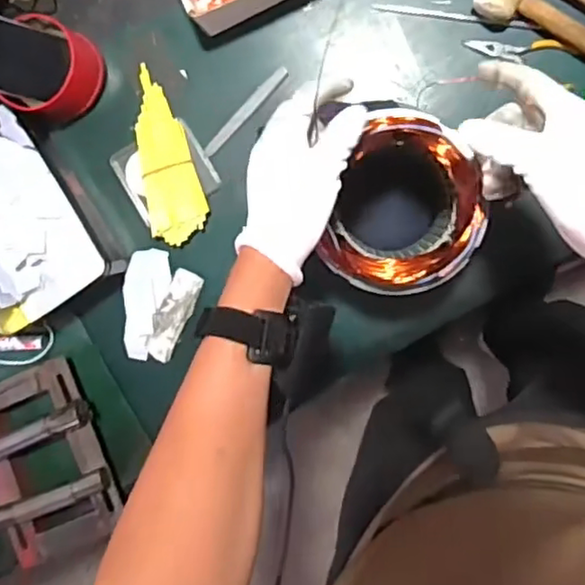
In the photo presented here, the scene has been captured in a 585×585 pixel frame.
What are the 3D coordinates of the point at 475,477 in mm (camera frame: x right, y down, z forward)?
(120, 116, 435)

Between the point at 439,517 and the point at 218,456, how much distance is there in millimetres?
137

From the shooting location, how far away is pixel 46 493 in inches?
28.58

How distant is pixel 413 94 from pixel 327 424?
0.923 m

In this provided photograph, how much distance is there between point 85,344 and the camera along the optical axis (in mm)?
739

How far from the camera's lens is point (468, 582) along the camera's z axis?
337 millimetres

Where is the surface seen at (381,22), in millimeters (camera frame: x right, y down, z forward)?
(97, -299, 650)

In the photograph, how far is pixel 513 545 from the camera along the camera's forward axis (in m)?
0.361

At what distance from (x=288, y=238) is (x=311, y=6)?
0.343 metres

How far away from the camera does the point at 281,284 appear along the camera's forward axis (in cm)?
44.9

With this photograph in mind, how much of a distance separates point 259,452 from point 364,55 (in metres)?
0.444

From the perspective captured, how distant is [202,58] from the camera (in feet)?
2.225

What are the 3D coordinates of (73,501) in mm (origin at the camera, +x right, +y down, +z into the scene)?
(-231, 212, 710)

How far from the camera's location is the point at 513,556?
1.157ft

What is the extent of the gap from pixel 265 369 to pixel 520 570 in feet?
0.612

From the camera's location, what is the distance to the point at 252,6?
2.087ft

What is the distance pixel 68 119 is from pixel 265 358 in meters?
0.424

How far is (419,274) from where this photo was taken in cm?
52.3
